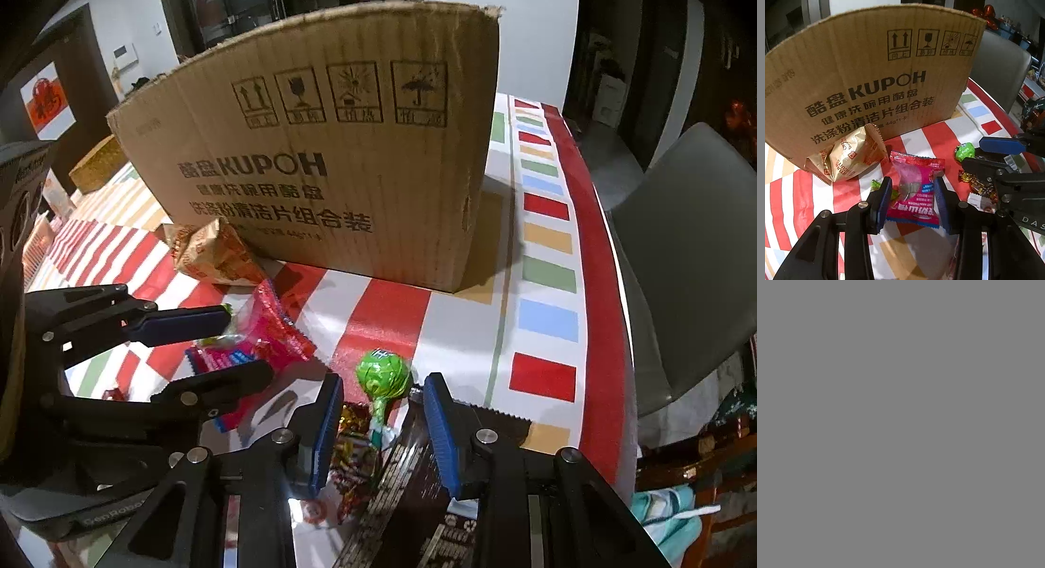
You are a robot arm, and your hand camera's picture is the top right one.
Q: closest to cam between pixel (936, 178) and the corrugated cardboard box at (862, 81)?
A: corrugated cardboard box at (862, 81)
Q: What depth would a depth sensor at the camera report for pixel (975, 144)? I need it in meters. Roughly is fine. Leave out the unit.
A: 0.17
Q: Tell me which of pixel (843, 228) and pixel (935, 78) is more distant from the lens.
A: pixel (935, 78)
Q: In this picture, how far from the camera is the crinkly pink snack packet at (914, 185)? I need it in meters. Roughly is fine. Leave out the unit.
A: 0.11
